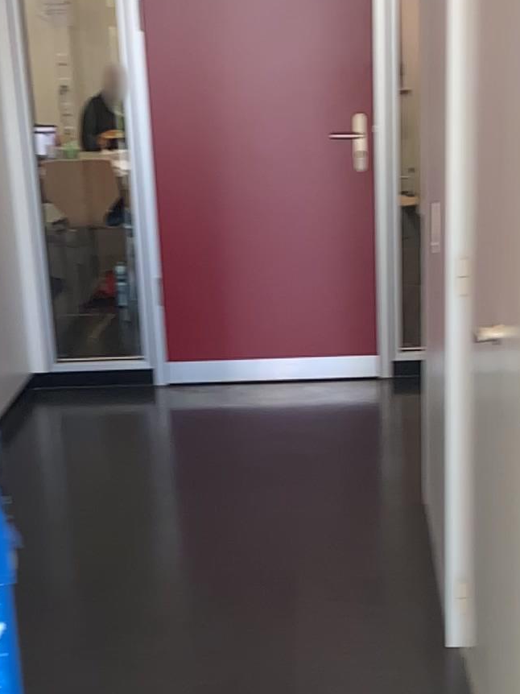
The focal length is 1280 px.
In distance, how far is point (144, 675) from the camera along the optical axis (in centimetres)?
311

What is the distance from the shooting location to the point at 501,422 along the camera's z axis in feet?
7.48

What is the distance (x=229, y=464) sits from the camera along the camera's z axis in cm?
453

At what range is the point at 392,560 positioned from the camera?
3707mm

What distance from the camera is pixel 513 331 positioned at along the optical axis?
82.3 inches

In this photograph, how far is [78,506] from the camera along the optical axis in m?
4.19

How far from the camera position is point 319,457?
455 centimetres

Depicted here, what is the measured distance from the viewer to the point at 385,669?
3.09 metres

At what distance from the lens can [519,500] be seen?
2039 millimetres
